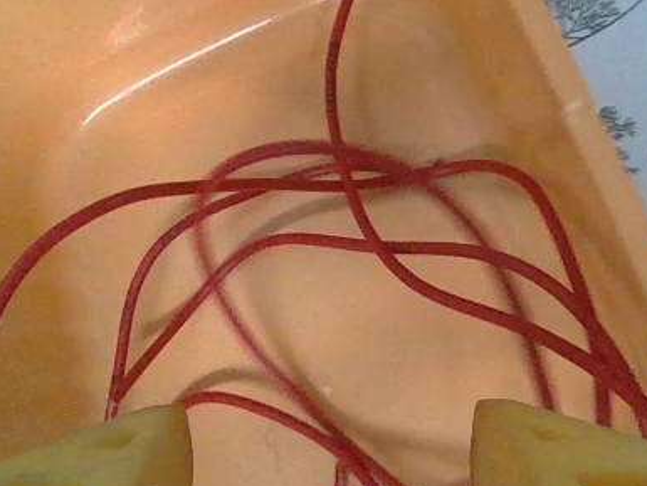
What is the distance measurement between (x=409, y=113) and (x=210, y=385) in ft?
0.32

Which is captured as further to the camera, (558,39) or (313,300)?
(313,300)

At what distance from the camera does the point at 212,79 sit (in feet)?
0.65

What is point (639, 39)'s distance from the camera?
0.565 feet

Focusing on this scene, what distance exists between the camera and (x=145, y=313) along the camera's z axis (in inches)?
7.95

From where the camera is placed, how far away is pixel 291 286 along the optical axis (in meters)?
0.19

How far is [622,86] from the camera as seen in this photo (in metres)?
0.17

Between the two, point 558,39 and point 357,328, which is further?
point 357,328

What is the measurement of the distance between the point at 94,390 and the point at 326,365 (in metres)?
0.07

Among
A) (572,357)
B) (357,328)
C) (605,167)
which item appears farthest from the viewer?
(357,328)

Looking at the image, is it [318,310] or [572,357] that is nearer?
[572,357]

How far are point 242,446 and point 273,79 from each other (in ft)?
0.35

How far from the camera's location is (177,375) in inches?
7.79

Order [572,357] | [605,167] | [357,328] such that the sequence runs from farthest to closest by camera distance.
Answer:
[357,328], [572,357], [605,167]

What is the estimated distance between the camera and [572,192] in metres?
0.13

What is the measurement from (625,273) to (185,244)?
12.7cm

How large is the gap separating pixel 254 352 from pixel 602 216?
109 millimetres

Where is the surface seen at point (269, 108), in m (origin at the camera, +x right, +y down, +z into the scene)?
(-0.016, -0.040, 0.194)

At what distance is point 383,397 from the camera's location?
18.0 cm

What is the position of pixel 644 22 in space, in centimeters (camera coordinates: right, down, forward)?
(8.7, -5.9, 17.2)

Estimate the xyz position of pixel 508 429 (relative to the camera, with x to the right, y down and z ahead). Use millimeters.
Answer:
(22, 22, 81)

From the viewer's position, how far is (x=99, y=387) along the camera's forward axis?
20.2cm

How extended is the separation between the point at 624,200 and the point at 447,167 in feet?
0.24
